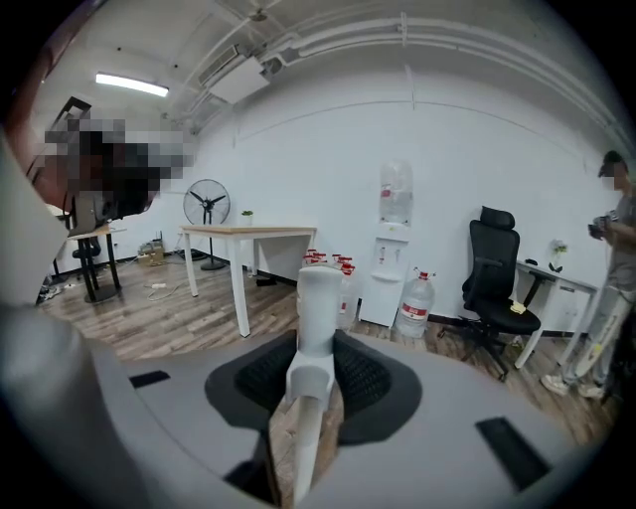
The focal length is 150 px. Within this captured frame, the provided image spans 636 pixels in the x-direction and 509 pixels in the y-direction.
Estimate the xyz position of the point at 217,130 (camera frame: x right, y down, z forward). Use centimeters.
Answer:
(-198.4, -255.5, 216.0)

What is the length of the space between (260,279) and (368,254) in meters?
1.361

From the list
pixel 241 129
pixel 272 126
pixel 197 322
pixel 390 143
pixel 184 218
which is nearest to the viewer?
pixel 197 322

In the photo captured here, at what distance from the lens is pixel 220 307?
1.215m

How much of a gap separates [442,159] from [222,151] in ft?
10.609

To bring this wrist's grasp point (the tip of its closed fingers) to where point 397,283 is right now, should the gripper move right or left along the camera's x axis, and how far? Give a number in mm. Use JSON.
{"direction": "right", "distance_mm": 625}

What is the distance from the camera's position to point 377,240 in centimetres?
107.2

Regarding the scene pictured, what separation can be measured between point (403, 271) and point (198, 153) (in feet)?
14.795

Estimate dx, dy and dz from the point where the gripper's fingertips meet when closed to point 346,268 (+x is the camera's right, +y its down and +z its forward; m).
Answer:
(0.233, 0.032, 0.988)

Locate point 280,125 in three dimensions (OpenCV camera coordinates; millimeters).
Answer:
(-455, -1714, 1561)

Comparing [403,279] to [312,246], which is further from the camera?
[312,246]

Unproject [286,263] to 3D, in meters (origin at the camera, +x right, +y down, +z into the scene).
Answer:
(-0.358, 0.080, 1.830)

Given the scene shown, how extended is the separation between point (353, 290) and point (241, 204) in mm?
2000

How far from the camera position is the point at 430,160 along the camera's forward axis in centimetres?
97.5

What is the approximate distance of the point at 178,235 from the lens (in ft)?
9.093

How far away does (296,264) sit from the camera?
1.765 m

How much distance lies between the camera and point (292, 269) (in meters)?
1.805

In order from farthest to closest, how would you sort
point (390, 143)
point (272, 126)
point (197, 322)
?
point (272, 126)
point (390, 143)
point (197, 322)

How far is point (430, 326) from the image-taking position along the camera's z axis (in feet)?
3.629

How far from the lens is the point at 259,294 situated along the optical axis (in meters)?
1.554

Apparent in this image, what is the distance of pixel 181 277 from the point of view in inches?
65.81

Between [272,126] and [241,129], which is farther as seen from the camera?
[241,129]

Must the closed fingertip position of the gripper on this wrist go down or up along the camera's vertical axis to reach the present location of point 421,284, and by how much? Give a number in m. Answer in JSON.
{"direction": "down", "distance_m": 0.159}

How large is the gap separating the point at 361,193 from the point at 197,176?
3597 mm

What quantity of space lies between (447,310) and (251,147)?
122.62 inches

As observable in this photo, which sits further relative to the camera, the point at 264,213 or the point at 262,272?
the point at 262,272

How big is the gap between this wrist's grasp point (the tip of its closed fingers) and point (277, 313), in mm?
1273
